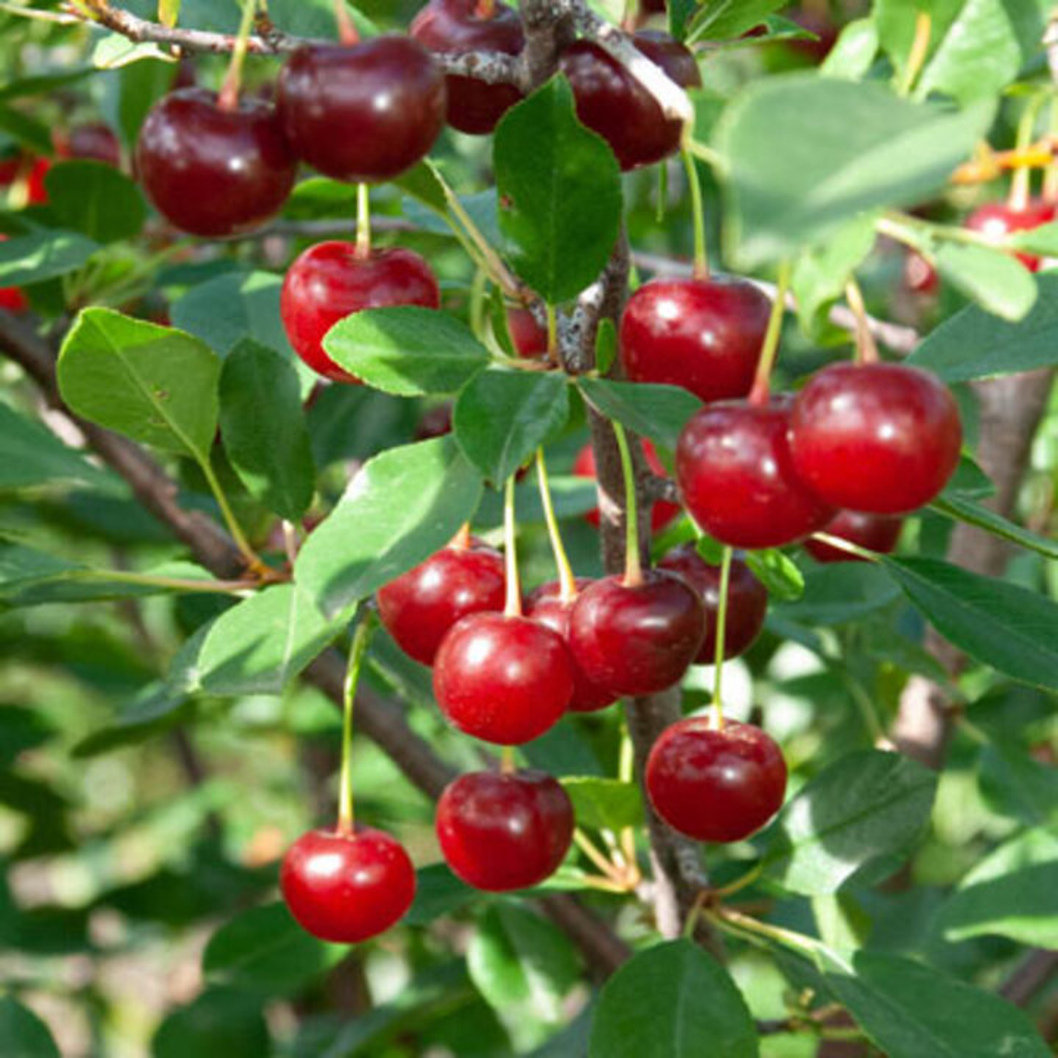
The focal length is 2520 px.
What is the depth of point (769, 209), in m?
0.211
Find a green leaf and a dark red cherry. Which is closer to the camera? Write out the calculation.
Green leaf: at (554, 193), depth ~ 31.2 cm
Dark red cherry: at (875, 437), depth ~ 26.9 cm
Compare the depths: 26.9 < 31.2
Answer: dark red cherry
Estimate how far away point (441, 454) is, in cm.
32.9
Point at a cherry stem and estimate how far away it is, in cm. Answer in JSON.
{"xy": [347, 722], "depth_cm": 39.2}
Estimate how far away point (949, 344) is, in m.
0.346
